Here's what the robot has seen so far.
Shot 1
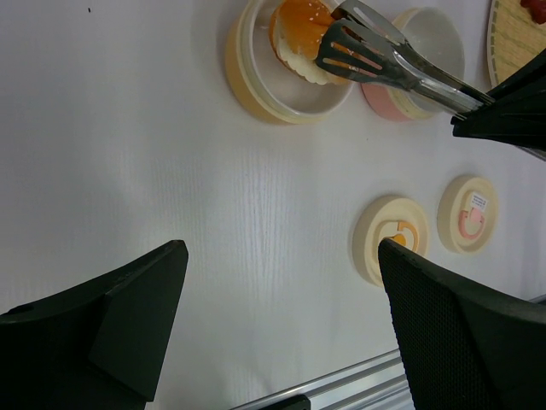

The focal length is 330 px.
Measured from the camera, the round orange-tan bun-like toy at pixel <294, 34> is 9.6 inches away.
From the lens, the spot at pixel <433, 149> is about 17.6 inches away.
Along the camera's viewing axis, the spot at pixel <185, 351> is 12.3 inches out.
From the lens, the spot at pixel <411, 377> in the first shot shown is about 4.4 inches away.
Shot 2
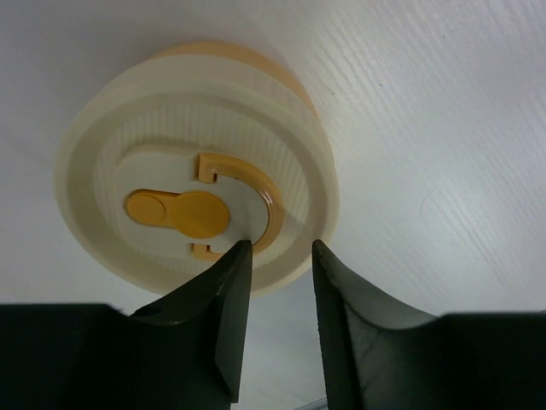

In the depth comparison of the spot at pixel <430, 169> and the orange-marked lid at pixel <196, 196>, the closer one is the orange-marked lid at pixel <196, 196>.
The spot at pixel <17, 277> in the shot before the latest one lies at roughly 9.5 inches from the camera.
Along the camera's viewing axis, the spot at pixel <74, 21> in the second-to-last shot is 9.5 inches out.
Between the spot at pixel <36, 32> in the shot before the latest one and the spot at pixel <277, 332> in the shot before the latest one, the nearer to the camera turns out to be the spot at pixel <36, 32> in the shot before the latest one.
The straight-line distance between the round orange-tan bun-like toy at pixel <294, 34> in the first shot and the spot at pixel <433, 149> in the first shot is 11.3 inches.
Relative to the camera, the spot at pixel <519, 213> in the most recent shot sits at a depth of 8.5 inches.
